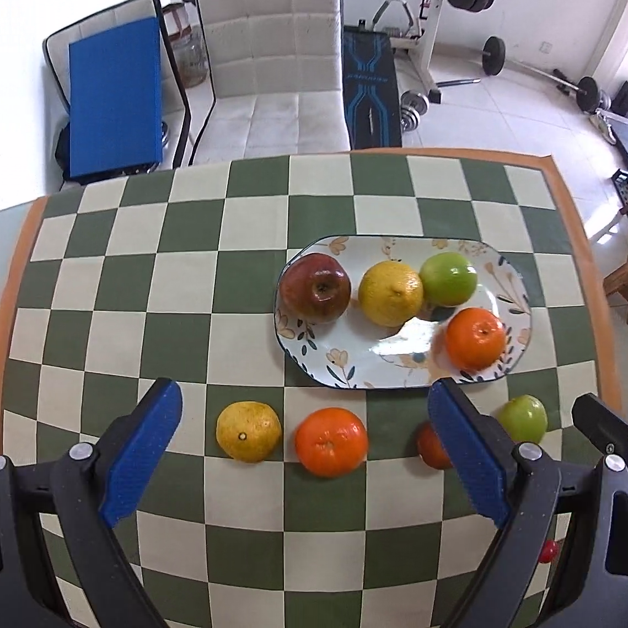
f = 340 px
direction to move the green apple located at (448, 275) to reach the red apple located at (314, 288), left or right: left
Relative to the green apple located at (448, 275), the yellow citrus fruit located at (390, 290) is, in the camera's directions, 6 cm left, 1 cm down and 2 cm back.
